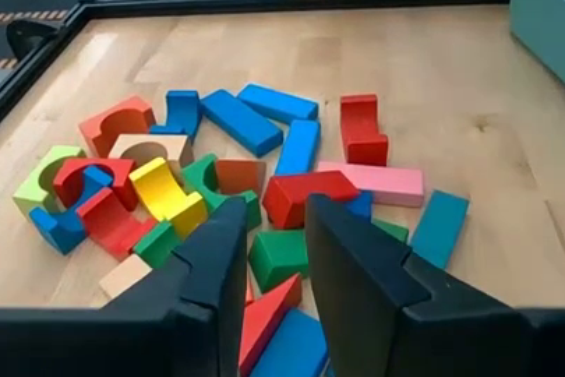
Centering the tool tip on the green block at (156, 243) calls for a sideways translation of 6.1 centimetres to the left.
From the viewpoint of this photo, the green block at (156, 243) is 29.6 centimetres away.
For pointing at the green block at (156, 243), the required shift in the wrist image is down.
